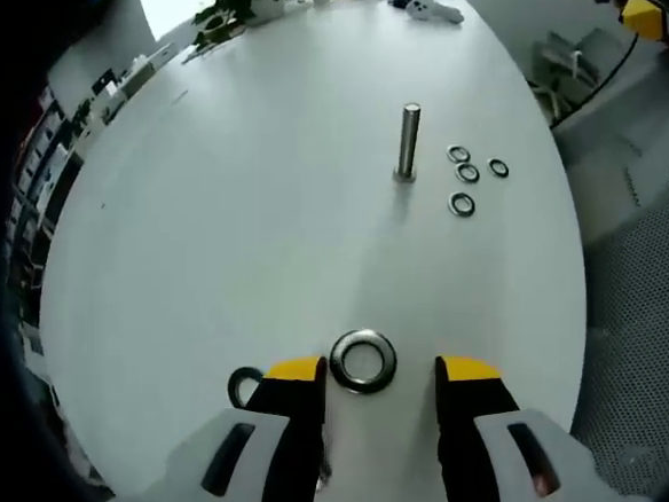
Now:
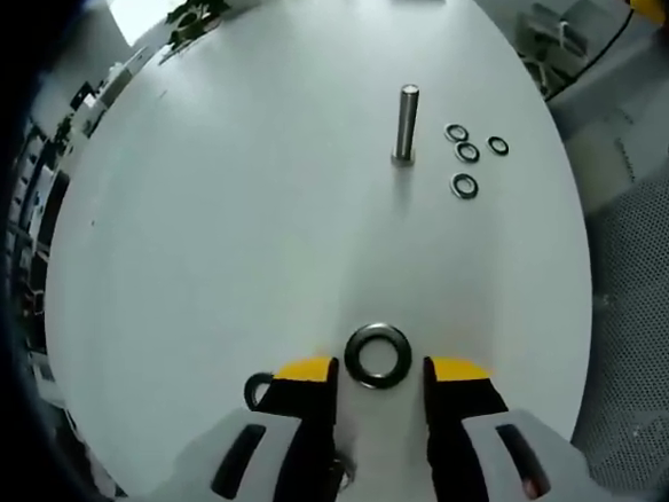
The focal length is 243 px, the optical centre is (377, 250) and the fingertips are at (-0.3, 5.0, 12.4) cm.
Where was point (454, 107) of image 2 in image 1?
[457, 129]
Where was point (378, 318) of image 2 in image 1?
[368, 324]
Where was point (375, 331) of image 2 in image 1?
[361, 337]
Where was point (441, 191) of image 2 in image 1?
[439, 209]
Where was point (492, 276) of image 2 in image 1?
[484, 293]
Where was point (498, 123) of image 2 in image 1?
[500, 146]
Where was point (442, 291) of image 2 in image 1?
[433, 304]
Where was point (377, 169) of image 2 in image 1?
[379, 183]
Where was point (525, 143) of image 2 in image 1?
[526, 167]
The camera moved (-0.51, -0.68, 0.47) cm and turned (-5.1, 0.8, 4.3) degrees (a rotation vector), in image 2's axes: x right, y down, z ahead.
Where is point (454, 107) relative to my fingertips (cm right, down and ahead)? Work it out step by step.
Match in image 1: (457, 129)
Lens distortion: too large to triangulate
Depth by eye ≈ 18.0 cm
Right of the camera ≈ 6.8 cm
Down from the camera ≈ -12.6 cm
From the fingertips = (right, down, depth) - fingertips = (6.8, -12.6, 18.0) - (-0.3, 5.0, 12.4) = (7.1, -17.6, 5.6) cm
Between the fingers? no
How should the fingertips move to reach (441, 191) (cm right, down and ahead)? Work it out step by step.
Match in image 1: (439, 209)
Lens distortion: small
Corrected for the turn = (439, 209) rotated by (5.1, -0.8, -4.3) degrees = (432, 182)
Disparity in x = 432 - 441 = -9 px, too small to triangulate
Depth by eye ≈ 15.5 cm
Right of the camera ≈ 4.3 cm
Down from the camera ≈ -3.9 cm
From the fingertips = (right, down, depth) - fingertips = (4.3, -3.9, 15.5) - (-0.3, 5.0, 12.4) = (4.6, -8.9, 3.1) cm
Between the fingers? no
